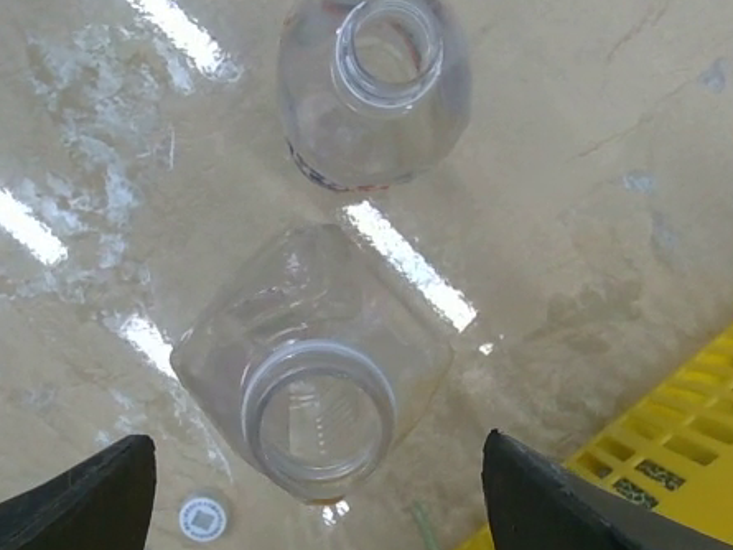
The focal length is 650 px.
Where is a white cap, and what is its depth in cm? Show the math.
Pixel: (201, 517)
Edges: (180, 519), (226, 519)
Size in pixels = 226 - 180 = 46 px
True size ~ 2.9 cm
Depth = focal length * true size / size in pixels = 650 * 2.9 / 46 = 41.0 cm
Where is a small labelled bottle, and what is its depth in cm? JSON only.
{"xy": [373, 83], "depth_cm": 18.6}
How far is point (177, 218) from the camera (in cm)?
37.0
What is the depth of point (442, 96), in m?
0.199
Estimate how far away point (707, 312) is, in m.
0.390
